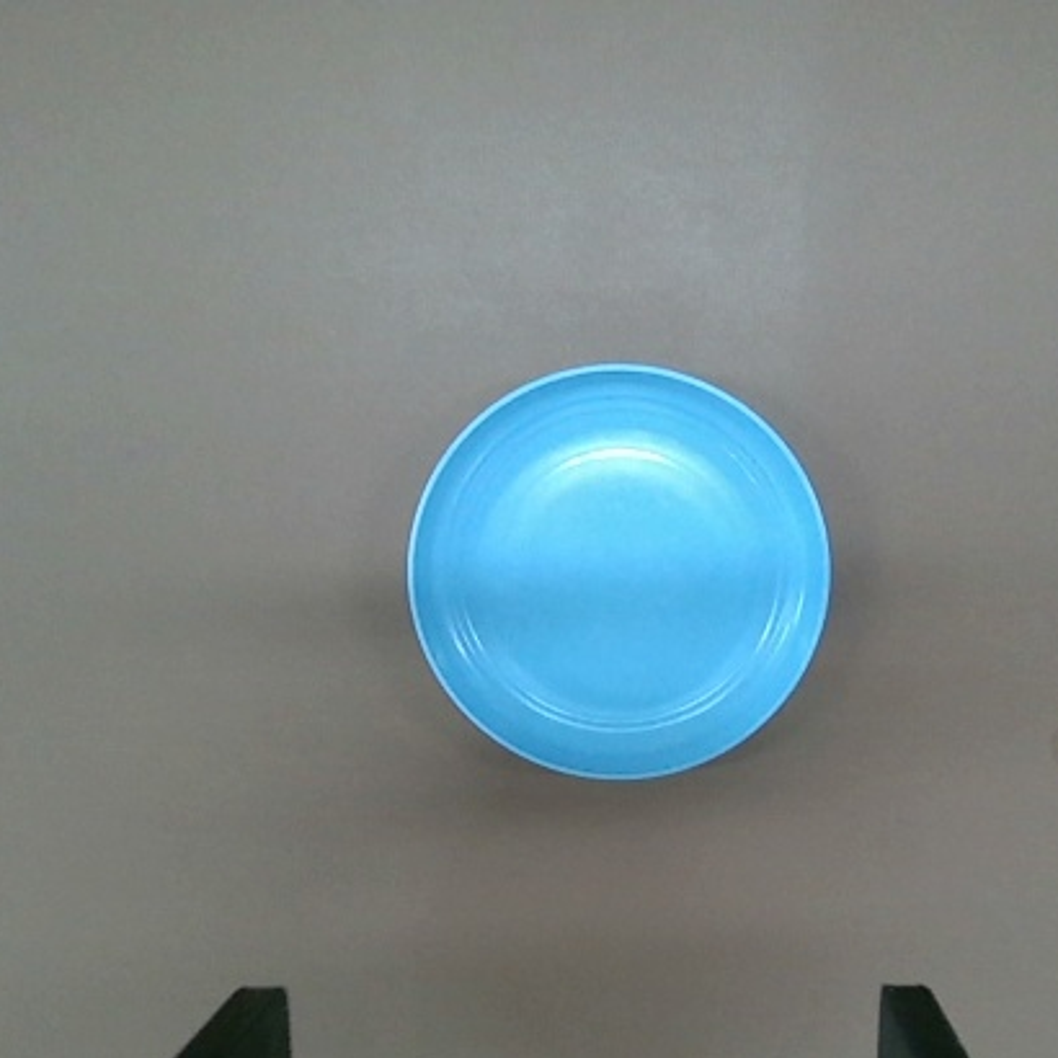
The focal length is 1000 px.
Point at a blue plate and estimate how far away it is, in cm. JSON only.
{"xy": [623, 561], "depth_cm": 48.1}
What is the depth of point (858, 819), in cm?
52.4
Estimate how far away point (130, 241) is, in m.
0.444
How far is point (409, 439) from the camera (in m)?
0.470
